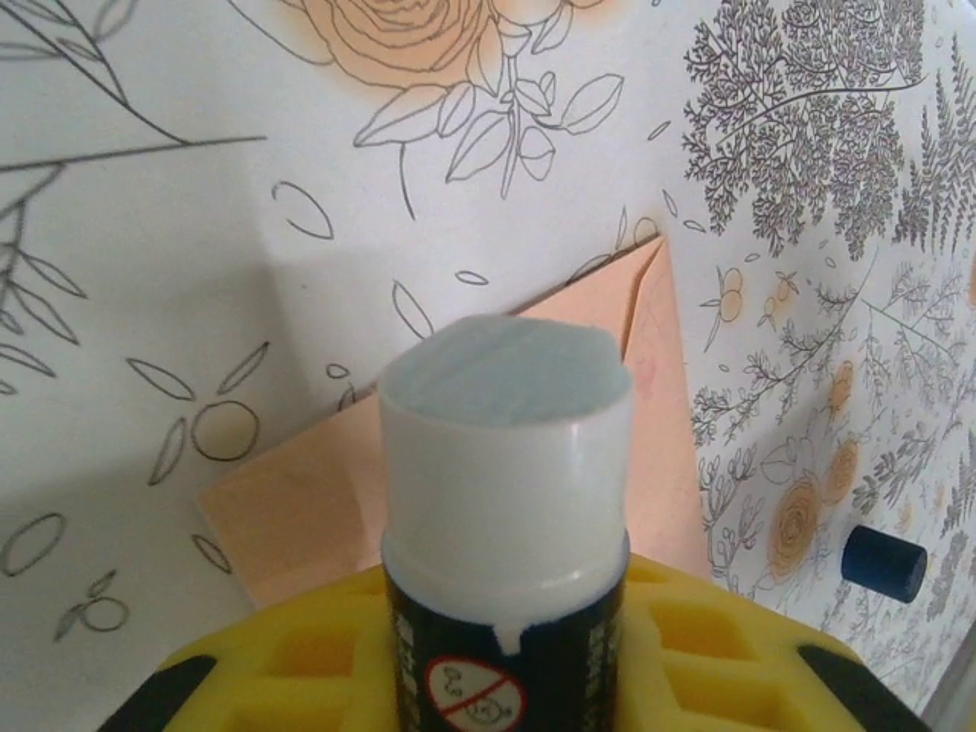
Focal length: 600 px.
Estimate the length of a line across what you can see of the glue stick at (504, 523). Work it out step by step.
Actual size ≈ 2.2 cm
Opposite edges: (388, 523), (624, 523)
Size in the image = 624 − 388 = 236 px
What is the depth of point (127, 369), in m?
0.08
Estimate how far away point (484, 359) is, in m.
0.06
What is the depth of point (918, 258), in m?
0.26
